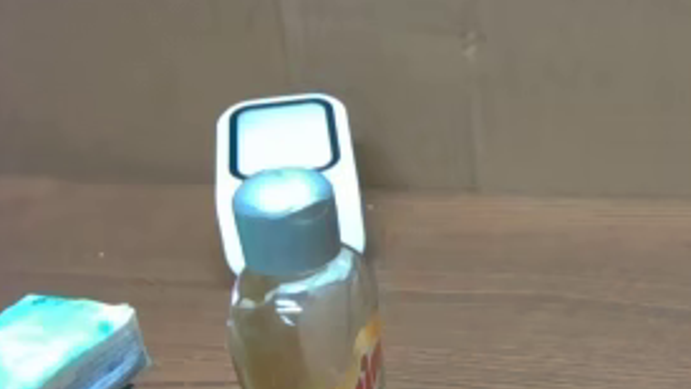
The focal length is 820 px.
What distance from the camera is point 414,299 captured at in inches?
19.94

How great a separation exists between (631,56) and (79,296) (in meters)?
0.407

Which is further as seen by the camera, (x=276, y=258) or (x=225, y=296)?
(x=225, y=296)

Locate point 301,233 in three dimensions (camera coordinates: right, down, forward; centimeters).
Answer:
(-1.2, 1.2, 25.2)

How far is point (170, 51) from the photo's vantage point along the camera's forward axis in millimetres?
717

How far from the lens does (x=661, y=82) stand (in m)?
0.560

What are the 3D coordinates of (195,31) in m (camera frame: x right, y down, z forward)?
(-0.114, -0.129, 0.699)

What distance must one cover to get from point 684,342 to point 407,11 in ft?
1.063

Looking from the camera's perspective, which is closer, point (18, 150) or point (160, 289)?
point (160, 289)

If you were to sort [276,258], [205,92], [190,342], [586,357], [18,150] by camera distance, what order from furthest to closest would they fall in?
[18,150] → [205,92] → [190,342] → [586,357] → [276,258]

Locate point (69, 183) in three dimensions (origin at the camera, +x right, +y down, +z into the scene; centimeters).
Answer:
(-23.5, -0.9, 78.6)

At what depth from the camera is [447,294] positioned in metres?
0.507

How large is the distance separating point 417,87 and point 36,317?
38.4 cm

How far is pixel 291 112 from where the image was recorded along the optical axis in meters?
0.600

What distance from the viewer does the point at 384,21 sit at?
62.9 cm

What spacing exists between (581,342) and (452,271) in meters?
0.118

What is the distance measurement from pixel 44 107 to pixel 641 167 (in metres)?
0.526

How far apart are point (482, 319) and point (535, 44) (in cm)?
22.4

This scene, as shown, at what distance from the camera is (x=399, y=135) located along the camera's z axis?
0.661 meters

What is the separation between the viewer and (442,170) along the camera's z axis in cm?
65.8

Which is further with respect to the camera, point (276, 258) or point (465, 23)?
point (465, 23)

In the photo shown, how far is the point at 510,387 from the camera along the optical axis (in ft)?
1.343

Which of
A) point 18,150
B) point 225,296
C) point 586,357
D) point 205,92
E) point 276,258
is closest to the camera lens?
point 276,258
